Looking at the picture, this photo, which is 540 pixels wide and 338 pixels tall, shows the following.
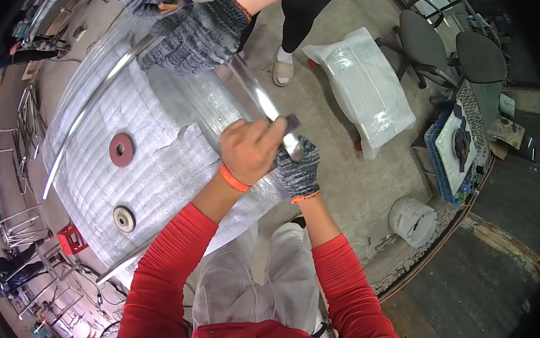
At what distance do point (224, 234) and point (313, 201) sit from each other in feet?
0.730

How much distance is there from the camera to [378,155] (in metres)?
1.203

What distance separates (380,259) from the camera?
51.16 inches

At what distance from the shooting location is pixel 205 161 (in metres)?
0.382

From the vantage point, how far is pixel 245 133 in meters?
0.264

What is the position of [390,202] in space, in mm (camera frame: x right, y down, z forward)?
(949, 242, 1304)

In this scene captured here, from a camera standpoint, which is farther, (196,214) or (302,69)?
(302,69)

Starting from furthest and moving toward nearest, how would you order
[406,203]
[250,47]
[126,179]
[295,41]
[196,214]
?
[406,203], [250,47], [295,41], [126,179], [196,214]

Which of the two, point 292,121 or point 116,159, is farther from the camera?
point 116,159

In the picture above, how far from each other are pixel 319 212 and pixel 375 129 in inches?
34.66

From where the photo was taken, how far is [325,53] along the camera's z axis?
0.895 metres

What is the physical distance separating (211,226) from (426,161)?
156.4 cm

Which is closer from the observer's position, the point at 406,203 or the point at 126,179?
the point at 126,179

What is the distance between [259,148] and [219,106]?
0.611ft

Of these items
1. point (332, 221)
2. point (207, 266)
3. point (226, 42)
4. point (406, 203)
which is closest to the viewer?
point (226, 42)

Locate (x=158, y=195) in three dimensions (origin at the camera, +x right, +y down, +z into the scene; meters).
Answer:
(-0.256, 0.058, 0.390)

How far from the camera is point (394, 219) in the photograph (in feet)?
3.990

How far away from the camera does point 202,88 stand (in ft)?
1.190

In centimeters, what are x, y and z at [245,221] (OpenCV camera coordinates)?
(-5.5, 11.9, 42.8)

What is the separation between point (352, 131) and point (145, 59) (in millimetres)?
1147

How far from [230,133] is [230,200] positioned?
0.104 meters

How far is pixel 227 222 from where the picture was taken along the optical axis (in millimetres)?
421

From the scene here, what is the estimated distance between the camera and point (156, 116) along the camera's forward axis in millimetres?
339
